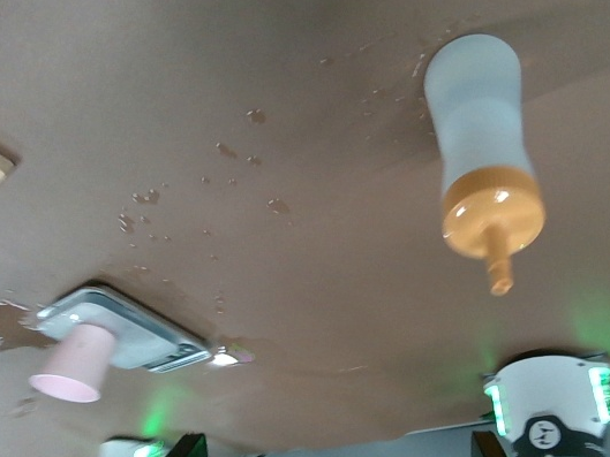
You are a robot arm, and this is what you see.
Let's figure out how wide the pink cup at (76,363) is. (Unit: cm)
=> 7.3cm
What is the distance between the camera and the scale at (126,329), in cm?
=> 61.5cm
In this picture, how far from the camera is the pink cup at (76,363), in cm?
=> 55.2cm
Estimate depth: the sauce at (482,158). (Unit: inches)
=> 9.8in
